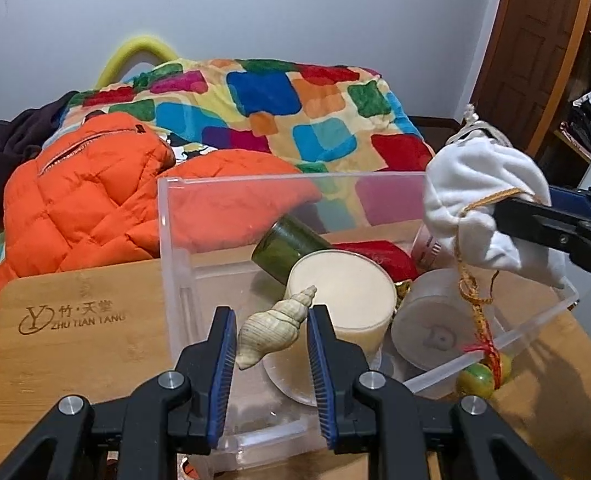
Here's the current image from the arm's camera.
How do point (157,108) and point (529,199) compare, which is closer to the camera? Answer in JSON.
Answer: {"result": "point (529,199)"}
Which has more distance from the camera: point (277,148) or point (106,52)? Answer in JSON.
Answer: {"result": "point (106,52)"}
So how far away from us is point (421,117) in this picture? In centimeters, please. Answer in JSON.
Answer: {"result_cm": 220.0}
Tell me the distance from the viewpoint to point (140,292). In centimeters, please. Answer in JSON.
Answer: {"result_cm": 21.9}
